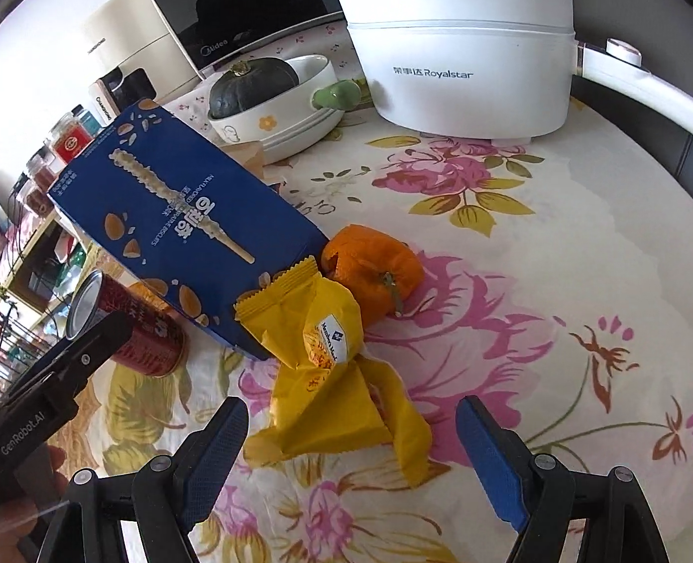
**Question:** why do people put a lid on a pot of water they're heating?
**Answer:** so it boils faster

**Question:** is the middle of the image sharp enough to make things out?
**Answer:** Yes, the objects in the middle are reasonably clear.

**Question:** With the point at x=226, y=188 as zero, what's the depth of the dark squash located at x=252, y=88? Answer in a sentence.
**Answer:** The gap is 88 mm.

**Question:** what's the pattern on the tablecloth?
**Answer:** pink and yellow flowers

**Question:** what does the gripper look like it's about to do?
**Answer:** pick up the yellow wrapper

